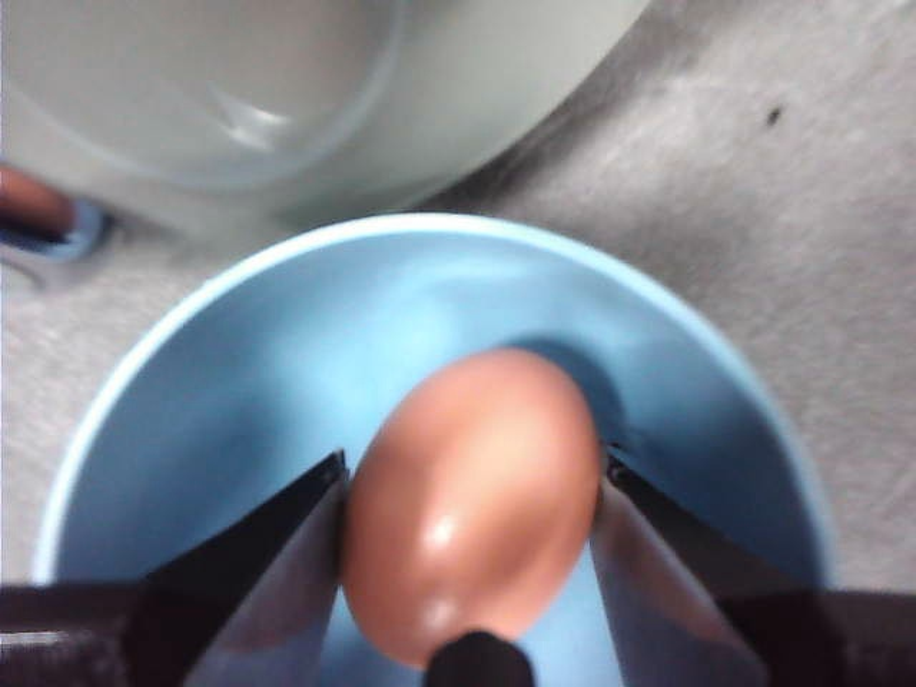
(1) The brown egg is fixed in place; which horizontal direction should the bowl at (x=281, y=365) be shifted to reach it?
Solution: right
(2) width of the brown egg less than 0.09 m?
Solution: Yes
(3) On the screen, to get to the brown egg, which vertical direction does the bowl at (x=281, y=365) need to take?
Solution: down
